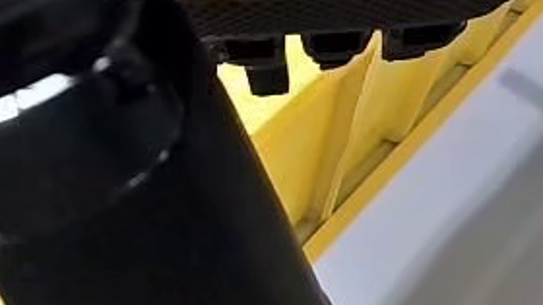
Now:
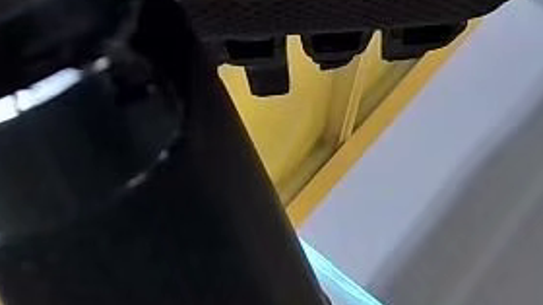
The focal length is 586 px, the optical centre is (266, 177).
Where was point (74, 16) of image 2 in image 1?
on the gripper
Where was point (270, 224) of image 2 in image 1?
on the gripper
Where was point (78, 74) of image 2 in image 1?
on the gripper
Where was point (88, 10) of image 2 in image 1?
on the gripper
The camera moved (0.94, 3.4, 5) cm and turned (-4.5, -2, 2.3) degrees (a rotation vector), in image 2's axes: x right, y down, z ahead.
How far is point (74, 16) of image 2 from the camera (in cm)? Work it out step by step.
Same point in image 1: it moves with the camera, so can't triangulate
Depth ≈ 5.8 cm
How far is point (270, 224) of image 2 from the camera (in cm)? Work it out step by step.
Same point in image 1: it moves with the camera, so can't triangulate
Depth ≈ 6.6 cm
